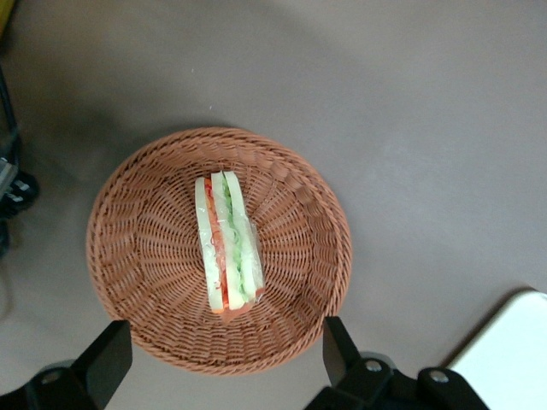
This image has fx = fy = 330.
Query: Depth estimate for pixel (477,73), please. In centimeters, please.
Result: 37.4 cm
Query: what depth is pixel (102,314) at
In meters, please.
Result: 0.442 m
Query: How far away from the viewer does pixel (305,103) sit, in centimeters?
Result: 38.1 cm
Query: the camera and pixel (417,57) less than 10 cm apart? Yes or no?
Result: no
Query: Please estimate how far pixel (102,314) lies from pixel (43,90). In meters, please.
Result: 0.286 m
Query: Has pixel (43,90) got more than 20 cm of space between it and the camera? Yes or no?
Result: yes
